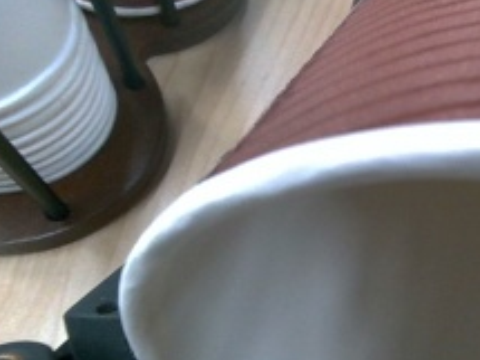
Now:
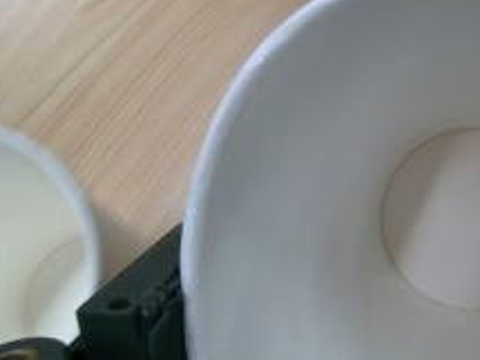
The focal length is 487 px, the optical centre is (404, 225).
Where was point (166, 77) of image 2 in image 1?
out of view
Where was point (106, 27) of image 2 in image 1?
out of view
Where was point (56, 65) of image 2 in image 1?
out of view
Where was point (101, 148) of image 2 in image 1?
out of view
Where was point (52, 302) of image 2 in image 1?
out of view
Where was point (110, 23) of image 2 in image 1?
out of view
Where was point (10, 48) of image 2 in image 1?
out of view
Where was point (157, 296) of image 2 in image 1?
on the gripper
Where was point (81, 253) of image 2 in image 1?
out of view
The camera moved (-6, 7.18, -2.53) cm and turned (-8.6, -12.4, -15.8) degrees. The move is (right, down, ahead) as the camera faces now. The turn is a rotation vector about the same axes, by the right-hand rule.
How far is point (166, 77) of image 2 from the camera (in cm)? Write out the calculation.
Match in image 1: out of view, so can't triangulate
Depth ≈ 21.1 cm
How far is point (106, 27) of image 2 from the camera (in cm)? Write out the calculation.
Match in image 1: out of view, so can't triangulate
Depth ≈ 21.2 cm
